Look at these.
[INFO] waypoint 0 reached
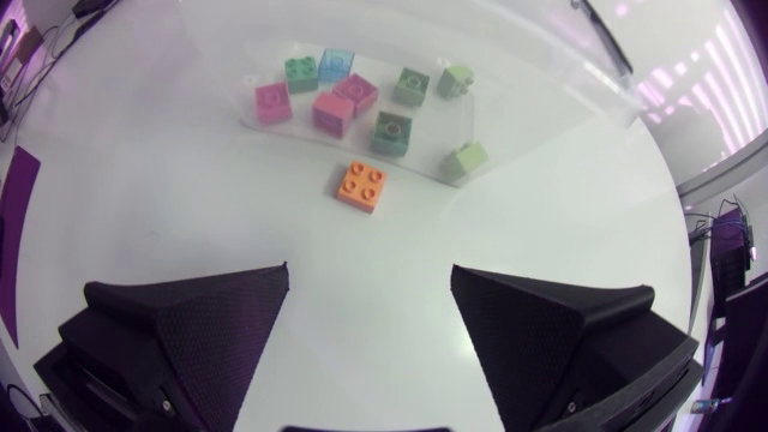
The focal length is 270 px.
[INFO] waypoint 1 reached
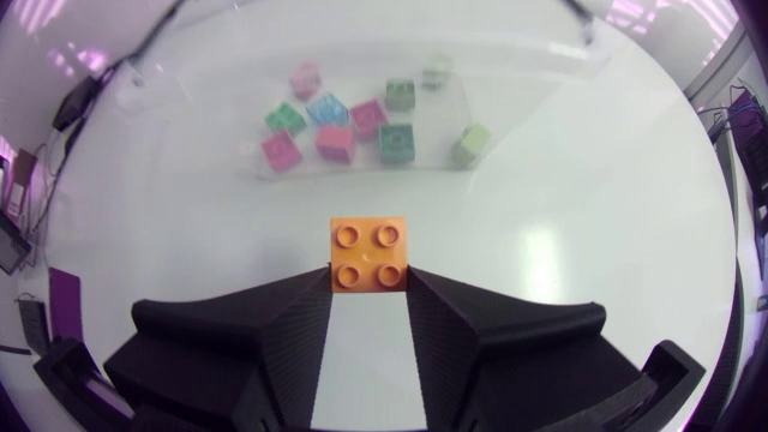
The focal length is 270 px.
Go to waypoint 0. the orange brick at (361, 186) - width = 32 millimeters
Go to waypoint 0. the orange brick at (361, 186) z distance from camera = 215 millimeters
